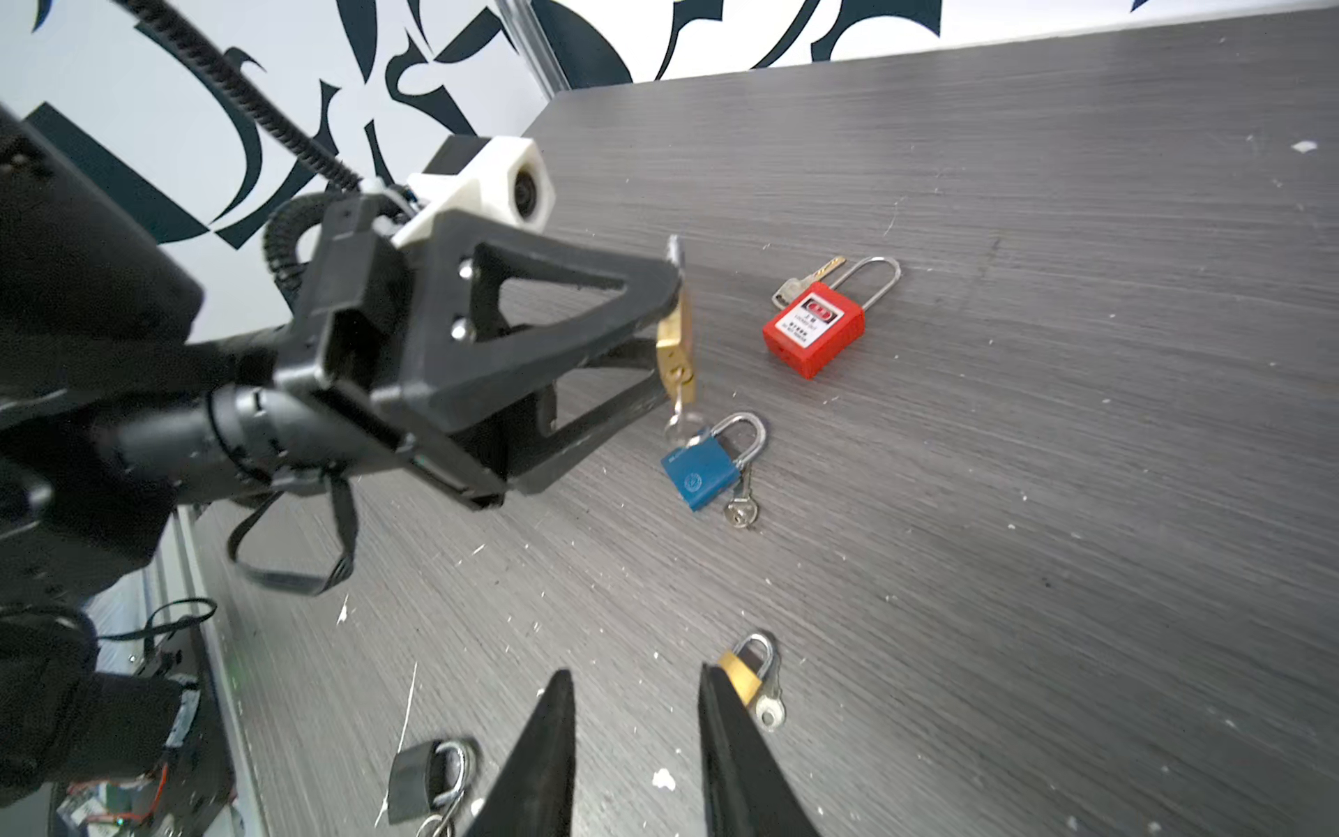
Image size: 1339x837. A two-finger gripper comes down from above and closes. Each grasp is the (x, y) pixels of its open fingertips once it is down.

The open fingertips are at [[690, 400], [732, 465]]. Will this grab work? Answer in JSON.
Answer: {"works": false, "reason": "finger_hits_object"}

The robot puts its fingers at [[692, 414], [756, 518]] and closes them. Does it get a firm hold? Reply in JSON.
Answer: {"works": true}

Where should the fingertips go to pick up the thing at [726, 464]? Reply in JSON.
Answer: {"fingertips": [[698, 428], [748, 497]]}

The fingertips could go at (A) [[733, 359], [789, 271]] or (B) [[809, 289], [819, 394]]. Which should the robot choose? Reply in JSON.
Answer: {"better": "B", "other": "misses"}

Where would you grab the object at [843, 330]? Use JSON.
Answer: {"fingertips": [[771, 382], [837, 288]]}

